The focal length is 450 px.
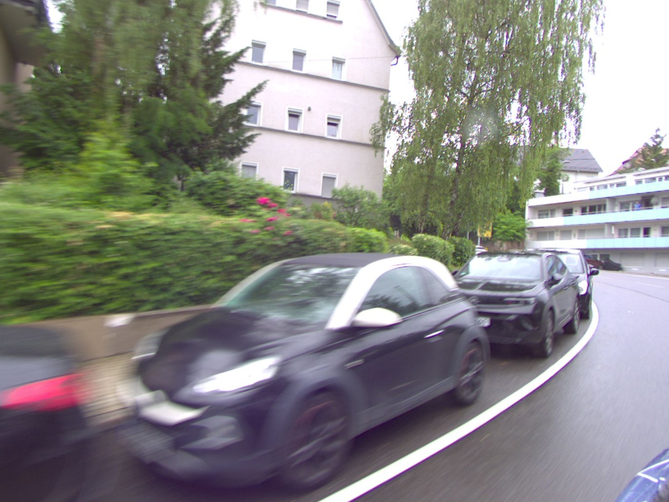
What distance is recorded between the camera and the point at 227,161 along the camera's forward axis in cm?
1722

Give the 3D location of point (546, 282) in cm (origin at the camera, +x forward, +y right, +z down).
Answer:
(710, 317, 45)

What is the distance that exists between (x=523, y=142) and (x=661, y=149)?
60222mm

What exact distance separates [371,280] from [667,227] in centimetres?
5675

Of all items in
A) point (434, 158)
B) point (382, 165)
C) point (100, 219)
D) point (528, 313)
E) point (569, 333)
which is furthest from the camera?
point (382, 165)

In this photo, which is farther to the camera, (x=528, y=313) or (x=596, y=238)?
(x=596, y=238)

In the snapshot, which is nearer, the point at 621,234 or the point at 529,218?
the point at 621,234

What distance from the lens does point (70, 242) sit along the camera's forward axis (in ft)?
16.6

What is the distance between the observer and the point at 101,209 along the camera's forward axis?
6685mm

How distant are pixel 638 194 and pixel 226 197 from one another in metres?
54.8

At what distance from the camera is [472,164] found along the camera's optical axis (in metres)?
19.6

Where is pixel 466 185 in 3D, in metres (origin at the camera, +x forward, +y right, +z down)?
(18.77, 5.25, -2.56)

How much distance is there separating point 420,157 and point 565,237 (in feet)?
158

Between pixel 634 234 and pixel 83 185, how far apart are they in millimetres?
57995

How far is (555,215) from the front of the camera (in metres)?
61.5

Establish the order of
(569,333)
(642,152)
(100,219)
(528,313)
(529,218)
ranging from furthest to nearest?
1. (642,152)
2. (529,218)
3. (569,333)
4. (528,313)
5. (100,219)

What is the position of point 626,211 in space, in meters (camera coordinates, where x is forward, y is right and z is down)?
(51.34, 30.94, -4.09)

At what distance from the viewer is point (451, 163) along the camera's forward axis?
18431mm

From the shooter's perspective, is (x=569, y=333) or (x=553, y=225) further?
(x=553, y=225)

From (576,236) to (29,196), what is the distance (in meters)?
61.5

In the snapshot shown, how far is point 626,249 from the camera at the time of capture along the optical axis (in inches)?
2069

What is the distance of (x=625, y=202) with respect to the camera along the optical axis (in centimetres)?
5332

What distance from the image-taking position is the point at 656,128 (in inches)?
2776
